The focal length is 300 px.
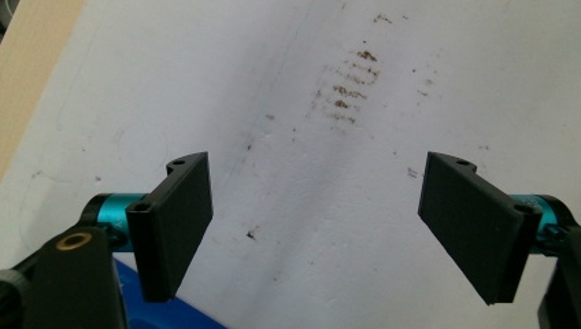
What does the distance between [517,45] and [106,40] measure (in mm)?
357

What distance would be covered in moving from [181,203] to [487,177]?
240mm

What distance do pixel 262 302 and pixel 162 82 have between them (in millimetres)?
215

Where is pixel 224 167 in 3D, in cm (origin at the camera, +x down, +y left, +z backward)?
(0.3, 5.9, -26.2)

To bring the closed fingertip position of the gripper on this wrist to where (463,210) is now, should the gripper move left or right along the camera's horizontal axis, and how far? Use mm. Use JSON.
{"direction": "right", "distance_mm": 41}

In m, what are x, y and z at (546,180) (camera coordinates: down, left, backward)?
(0.012, -0.198, -0.229)

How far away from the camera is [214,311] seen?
0.860 feet

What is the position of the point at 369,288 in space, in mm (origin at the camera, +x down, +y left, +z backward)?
(103, -65, -246)

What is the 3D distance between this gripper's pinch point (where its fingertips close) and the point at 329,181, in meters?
0.139

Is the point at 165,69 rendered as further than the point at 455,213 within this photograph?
Yes

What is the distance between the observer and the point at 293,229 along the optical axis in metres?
0.254

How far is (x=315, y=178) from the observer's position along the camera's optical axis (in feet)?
0.826

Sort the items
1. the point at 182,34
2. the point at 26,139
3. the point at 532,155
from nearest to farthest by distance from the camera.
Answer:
1. the point at 532,155
2. the point at 182,34
3. the point at 26,139

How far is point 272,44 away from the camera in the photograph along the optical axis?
0.257 metres

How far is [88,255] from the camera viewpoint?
0.060 meters

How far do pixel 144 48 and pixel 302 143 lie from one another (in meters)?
0.171

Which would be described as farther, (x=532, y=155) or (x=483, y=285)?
(x=532, y=155)

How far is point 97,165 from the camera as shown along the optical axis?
278mm

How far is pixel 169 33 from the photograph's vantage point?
10.64 inches

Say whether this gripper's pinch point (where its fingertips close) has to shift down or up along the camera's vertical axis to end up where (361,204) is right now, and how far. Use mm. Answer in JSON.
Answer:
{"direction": "down", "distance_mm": 26}

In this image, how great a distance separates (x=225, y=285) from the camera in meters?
0.261

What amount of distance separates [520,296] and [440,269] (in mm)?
62

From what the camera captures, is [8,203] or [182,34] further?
[8,203]

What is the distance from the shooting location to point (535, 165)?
230mm

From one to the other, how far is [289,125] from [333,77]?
0.055 m

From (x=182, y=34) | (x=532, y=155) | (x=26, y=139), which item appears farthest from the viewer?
(x=26, y=139)

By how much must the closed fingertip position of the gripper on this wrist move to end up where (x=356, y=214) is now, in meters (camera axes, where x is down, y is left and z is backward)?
(0.034, -0.045, -0.134)
